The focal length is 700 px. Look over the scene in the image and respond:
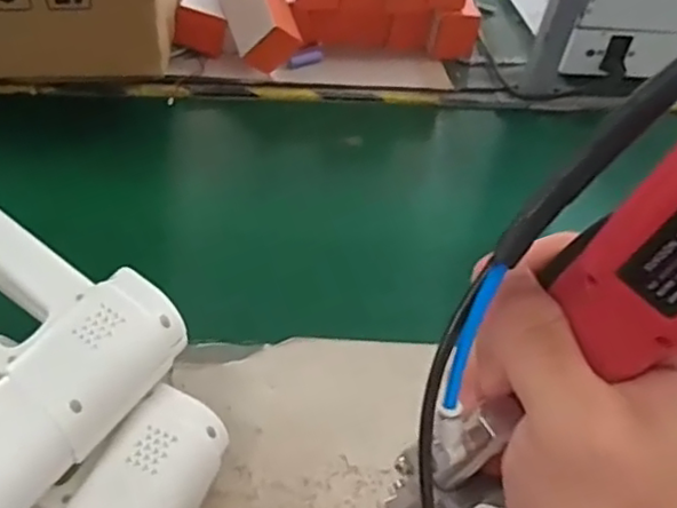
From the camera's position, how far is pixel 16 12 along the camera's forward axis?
701 mm

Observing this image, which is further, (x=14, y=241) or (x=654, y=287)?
(x=14, y=241)

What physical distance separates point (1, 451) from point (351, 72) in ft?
2.281

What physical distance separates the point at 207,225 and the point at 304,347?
1.377 feet

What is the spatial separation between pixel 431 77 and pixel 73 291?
2.072ft

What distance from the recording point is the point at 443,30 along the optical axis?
94.4 centimetres

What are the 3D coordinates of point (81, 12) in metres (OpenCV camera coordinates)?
(-0.277, -0.260, 0.714)

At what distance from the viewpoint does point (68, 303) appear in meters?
0.440

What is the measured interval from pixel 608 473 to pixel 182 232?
78.7 centimetres

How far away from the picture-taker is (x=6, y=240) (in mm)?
465

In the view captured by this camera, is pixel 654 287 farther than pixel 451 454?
No

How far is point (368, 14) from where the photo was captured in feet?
3.123

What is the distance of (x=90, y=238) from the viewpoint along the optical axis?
2.972 ft

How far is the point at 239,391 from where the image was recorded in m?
0.531

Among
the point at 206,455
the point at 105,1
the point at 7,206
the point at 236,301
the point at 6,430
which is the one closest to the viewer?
the point at 6,430

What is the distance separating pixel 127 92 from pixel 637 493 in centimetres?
77.7

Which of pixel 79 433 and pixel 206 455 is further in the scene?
pixel 206 455

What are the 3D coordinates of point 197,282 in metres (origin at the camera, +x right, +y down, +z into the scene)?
(-0.197, 0.039, 0.945)

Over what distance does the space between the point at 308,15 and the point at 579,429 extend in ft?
2.684

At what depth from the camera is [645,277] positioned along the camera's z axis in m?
0.194

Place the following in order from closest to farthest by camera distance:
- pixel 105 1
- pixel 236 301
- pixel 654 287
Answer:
pixel 654 287
pixel 105 1
pixel 236 301

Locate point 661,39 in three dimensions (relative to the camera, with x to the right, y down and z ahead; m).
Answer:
(0.397, -0.268, 0.922)

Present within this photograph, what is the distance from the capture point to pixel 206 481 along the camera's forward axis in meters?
0.435
